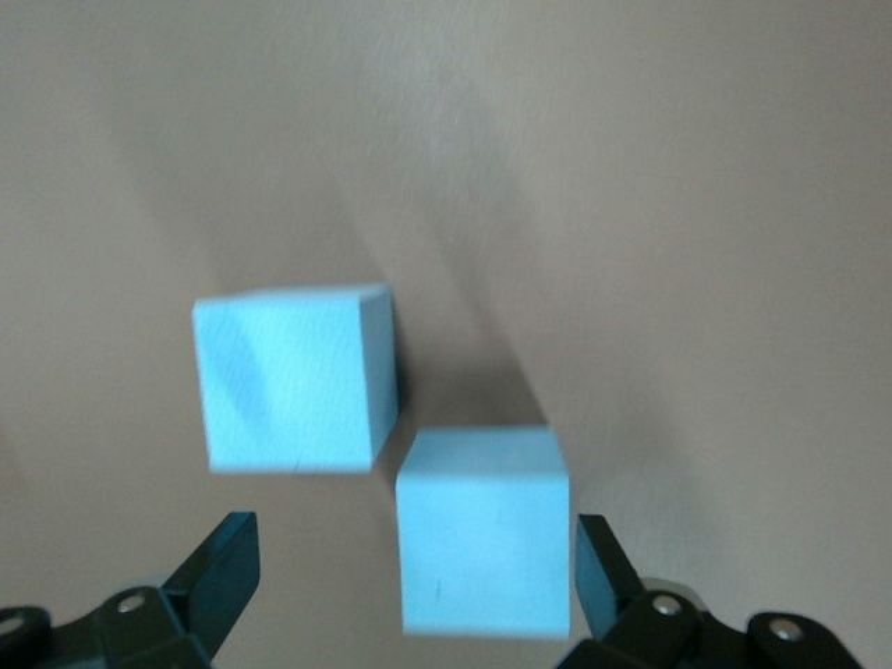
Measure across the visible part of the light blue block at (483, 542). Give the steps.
True size ≈ 8.1 cm
Opposite edges: (483, 428), (483, 634)
Size in the image = 634 - 428 = 206 px
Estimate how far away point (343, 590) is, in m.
0.267
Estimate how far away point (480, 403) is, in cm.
24.5
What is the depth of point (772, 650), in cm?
9.1
